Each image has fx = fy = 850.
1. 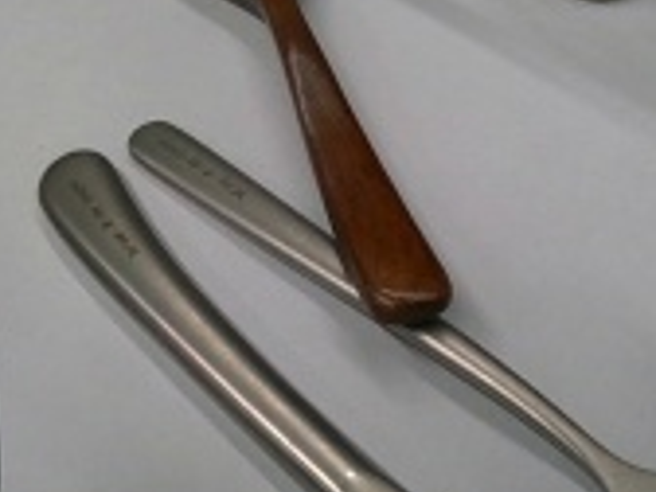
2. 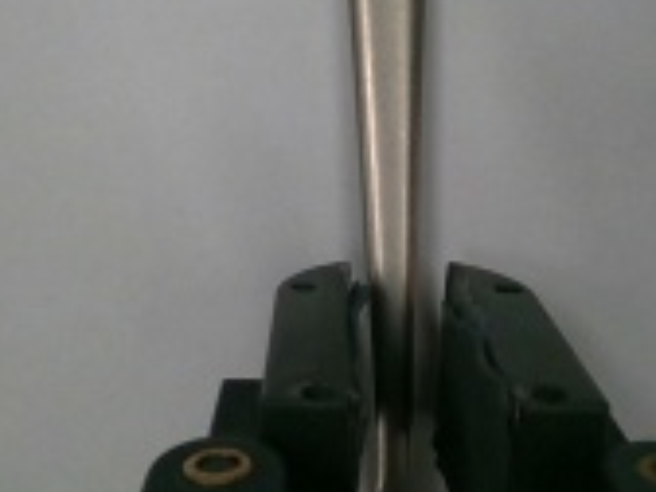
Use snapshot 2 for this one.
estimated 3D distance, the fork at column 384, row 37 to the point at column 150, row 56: 3.2 cm
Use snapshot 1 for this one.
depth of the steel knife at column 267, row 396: 15.1 cm
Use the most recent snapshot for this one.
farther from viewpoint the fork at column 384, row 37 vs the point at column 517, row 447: the fork at column 384, row 37
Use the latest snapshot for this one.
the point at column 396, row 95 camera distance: 11.2 cm
